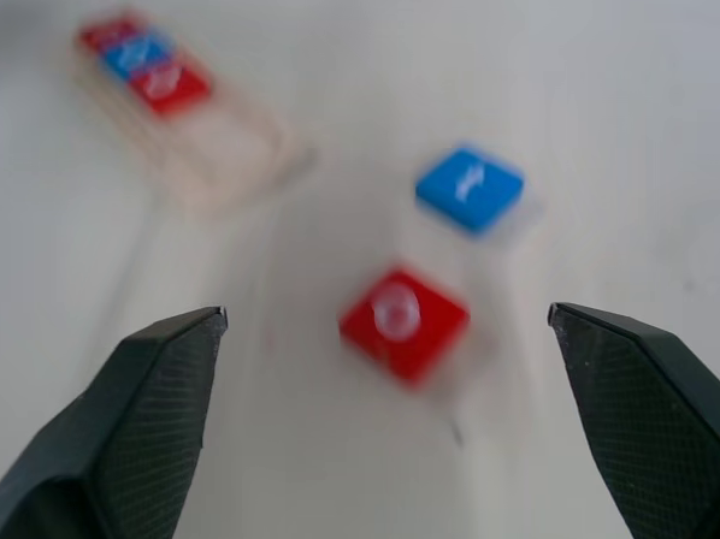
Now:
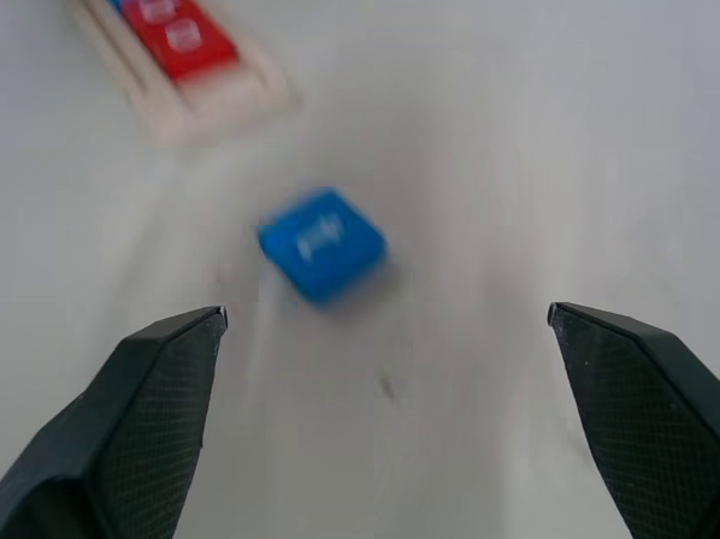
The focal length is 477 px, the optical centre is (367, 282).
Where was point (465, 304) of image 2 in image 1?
[518, 326]
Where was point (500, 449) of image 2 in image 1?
[582, 463]
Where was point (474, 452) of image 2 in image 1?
[559, 469]
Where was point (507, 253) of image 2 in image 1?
[547, 271]
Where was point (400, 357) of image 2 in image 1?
[466, 385]
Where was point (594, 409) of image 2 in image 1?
on the gripper
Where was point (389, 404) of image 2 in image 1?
[465, 433]
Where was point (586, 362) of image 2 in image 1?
on the gripper
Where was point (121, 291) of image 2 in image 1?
hidden
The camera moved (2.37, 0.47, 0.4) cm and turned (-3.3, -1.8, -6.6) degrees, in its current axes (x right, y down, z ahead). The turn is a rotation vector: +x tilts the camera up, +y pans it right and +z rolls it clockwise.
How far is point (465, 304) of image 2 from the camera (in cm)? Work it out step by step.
In image 1: (518, 326)
Lens distortion: small
Corrected for the turn = (518, 326) rotated by (3.3, 1.8, 6.6) degrees = (529, 317)
Disparity in x = 529 − 465 = 64 px
Pixels from centre = 529 − 367 = 162 px
Depth = (focal length × move right − pixels from centre × move ahead) / disparity = (477 × 2.37 − 162 × 0.4) / 64 = (1130.49 − 64.8) / 64 = 1065.69 / 64 = 16.7 cm
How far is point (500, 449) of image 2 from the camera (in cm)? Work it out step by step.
In image 1: (582, 463)
Lens distortion: small
Corrected for the turn = (582, 463) rotated by (3.3, 1.8, 6.6) degrees = (575, 458)
Disparity in x = 575 − 500 = 75 px
Pixels from centre = 575 − 367 = 208 px
Depth = (focal length × move right − pixels from centre × move ahead) / disparity = (477 × 2.37 − 208 × 0.4) / 75 = (1130.49 − 83.2) / 75 = 1047.29 / 75 = 14.0 cm
